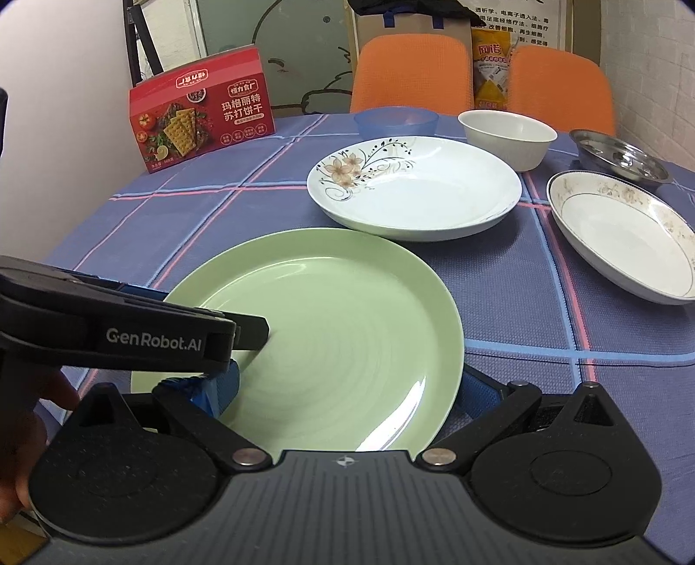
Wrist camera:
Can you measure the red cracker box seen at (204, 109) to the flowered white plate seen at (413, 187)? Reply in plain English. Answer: Straight-line distance, the red cracker box seen at (204, 109) to the flowered white plate seen at (413, 187): 35.4 cm.
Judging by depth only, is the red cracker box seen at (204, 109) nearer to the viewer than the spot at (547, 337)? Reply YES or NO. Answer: NO
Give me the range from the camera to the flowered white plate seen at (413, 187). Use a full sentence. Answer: In this image, the depth of the flowered white plate seen at (413, 187) is roughly 28.3 cm.
